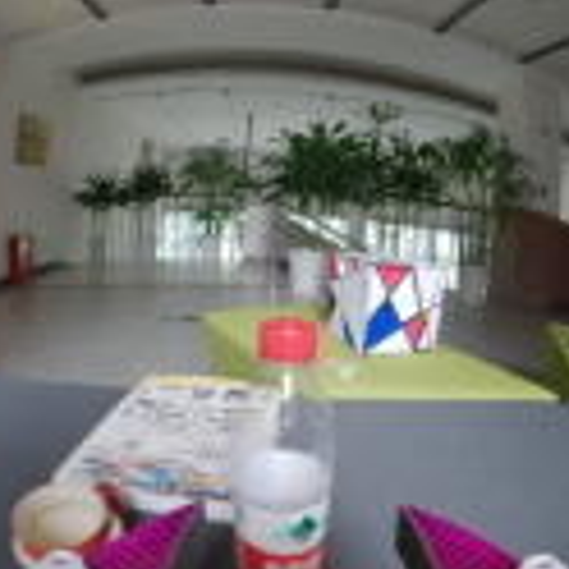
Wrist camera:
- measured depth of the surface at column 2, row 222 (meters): 3.9
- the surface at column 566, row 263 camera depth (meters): 4.3
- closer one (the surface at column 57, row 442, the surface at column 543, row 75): surface at column 57, row 442
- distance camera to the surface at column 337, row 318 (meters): 1.0
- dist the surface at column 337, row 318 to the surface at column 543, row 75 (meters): 4.9
